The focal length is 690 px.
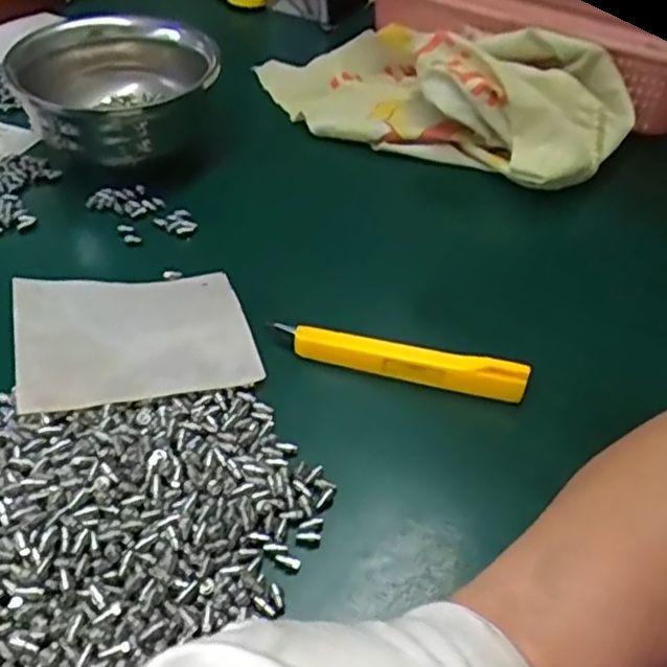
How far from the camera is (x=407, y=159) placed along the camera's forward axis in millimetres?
488

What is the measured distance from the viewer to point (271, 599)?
0.260 metres

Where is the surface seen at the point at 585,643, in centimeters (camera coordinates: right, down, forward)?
(7.3, 8.9, 20.0)

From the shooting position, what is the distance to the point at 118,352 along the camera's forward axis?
339 millimetres

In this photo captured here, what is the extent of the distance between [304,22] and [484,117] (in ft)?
0.902

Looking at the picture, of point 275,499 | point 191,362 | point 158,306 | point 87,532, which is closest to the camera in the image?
point 87,532

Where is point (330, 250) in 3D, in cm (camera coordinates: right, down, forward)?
(-0.2, -7.0, 58.6)

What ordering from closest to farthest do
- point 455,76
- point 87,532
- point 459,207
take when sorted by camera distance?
1. point 87,532
2. point 455,76
3. point 459,207

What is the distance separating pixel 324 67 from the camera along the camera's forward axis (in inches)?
21.18

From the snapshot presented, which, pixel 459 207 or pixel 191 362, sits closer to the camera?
pixel 191 362

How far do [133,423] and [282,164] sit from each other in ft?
0.914

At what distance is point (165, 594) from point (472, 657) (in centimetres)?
11.9

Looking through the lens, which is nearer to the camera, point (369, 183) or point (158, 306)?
point (158, 306)

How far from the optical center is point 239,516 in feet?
0.919

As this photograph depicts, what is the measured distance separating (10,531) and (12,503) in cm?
1.1

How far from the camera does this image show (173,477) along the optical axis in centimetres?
28.7

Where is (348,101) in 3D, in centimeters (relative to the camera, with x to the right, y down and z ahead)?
(1.1, -17.1, 51.4)

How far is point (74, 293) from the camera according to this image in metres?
0.358

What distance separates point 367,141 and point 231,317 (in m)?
0.193

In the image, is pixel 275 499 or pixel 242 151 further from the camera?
pixel 242 151

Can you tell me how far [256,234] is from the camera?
578 mm

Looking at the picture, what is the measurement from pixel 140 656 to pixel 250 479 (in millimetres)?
79

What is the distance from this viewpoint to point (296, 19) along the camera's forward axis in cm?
64.8
